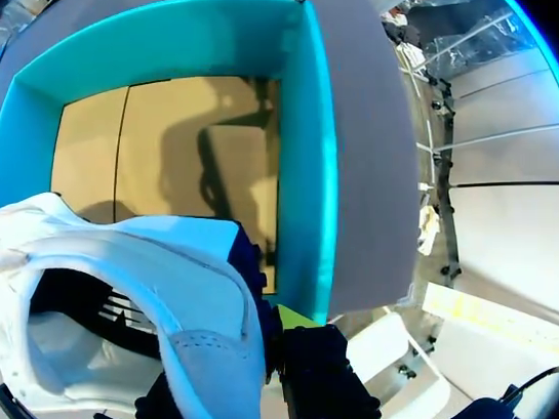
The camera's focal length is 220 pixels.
Q: Estimate the distance from the camera to the point at (x=129, y=97). Use a full sentence.
A: The distance from the camera to the point at (x=129, y=97) is 8.7 inches.
Q: Report the depth difference of the point at (x=366, y=185) with respect to the point at (x=147, y=168). Use a full sentence.
A: Relative to the point at (x=147, y=168), the point at (x=366, y=185) is further back by 2.3 inches.
Q: how far away is the point at (x=330, y=167) from the camera in this shot
Use a full sentence.
A: The depth of the point at (x=330, y=167) is 5.0 inches.
Q: Along the viewing direction, how far away is the point at (x=202, y=78)? Use a full sentence.
A: The depth of the point at (x=202, y=78) is 9.4 inches.
Q: Distance of the point at (x=330, y=167) relative to the point at (x=129, y=97)? Use a full sentence.
A: The distance of the point at (x=129, y=97) from the point at (x=330, y=167) is about 11.3 inches.
Q: Camera distance of the point at (x=275, y=256)? Use a full sentence.
A: The point at (x=275, y=256) is at a depth of 10.1 inches.
Q: Quick one: depth of the point at (x=167, y=174)? Use a full sentence.
A: The camera is separated from the point at (x=167, y=174) by 9.2 inches.
Q: What is the Euclidean distance between the point at (x=202, y=78) and the point at (x=366, y=185)? Use a full sentence.
A: The straight-line distance between the point at (x=202, y=78) and the point at (x=366, y=185) is 10.5 inches.
